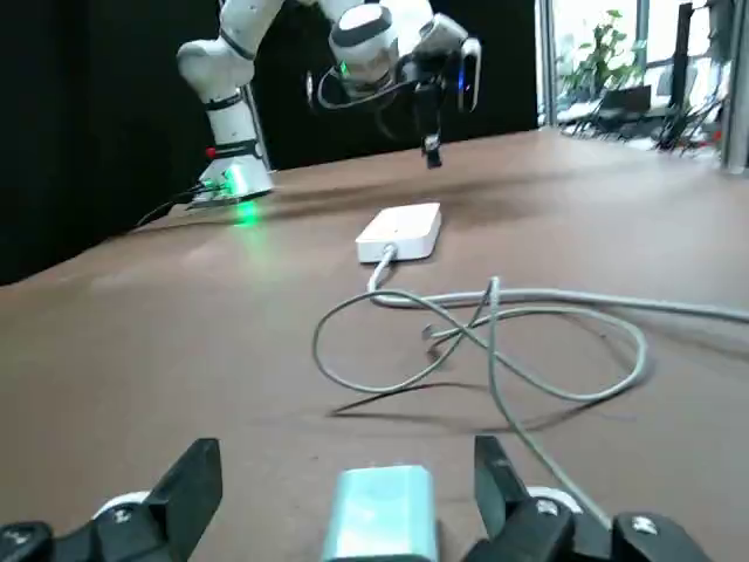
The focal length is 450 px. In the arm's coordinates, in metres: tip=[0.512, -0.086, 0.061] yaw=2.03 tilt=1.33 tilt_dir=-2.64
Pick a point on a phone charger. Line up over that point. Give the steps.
Phone charger: at (383, 520)
Going straight down, the gripper lands at: (369, 524)
Gap right in the image ≈ 0.005 m
Gap up in the image ≈ 0.001 m
Image right, in the arm's axes = (cos(yaw), sin(yaw)) = (cos(2.03), sin(2.03)) = (-0.443, 0.896)
Image up, in the arm's axes = (-sin(yaw), cos(yaw)) = (-0.896, -0.443)
Move = gap right × image right + gap up × image up = 0.005 × (-0.443, 0.896) + 0.001 × (-0.896, -0.443) = (-0.003, 0.004) m
Goal = tip + move = (0.512, -0.086) + (-0.003, 0.004) = (0.509, -0.082) m
Length of the move = √((-0.003)² + 0.004²) = 0.005 m
Lined up before the move (within 0.02 m)? 0.005 < 0.02, so yes
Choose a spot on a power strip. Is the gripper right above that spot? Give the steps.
Power strip: at (410, 227)
Going straight down, the gripper lands at: (369, 524)
Gap right in the image ≈ 0.044 m
Gap up in the image ≈ 0.414 m
Image right, in the arm's axes = (cos(yaw), sin(yaw)) = (cos(2.03), sin(2.03)) = (-0.443, 0.896)
Image up, in the arm's axes = (-sin(yaw), cos(yaw)) = (-0.896, -0.443)
Move = gap right × image right + gap up × image up = 0.044 × (-0.443, 0.896) + 0.414 × (-0.896, -0.443) = (-0.390, -0.144) m
Goal = tip + move = (0.512, -0.086) + (-0.390, -0.144) = (0.122, -0.230) m
Length of the move = √((-0.390)² + (-0.144)²) = 0.416 m
Lined up (within 0.02 m)? 0.416 ≥ 0.02, so no
